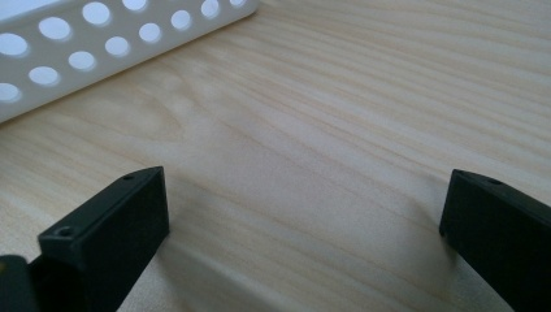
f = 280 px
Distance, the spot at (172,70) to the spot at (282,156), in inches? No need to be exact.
approx 3in
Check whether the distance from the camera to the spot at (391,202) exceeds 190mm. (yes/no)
No.
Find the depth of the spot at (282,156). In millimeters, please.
109mm from the camera.
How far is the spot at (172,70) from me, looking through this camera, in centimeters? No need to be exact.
The depth is 13cm.
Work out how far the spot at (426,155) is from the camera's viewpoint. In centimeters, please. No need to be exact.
11cm.
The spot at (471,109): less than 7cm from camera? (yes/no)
No.
